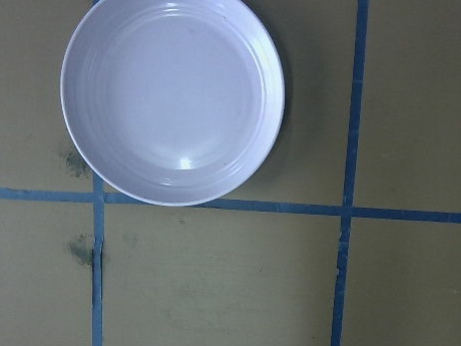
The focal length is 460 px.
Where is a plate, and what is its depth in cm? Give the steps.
Location: (173, 79)
Endpoints: (61, 90), (284, 90)
Apparent span = 284 - 61 = 223 px
Physical span ≈ 19.7 cm
Depth = focal length × physical span / apparent span = 460 × 19.7 / 223 = 40.6 cm
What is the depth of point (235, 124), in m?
0.434
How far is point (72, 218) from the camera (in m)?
0.453
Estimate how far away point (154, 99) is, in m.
0.432
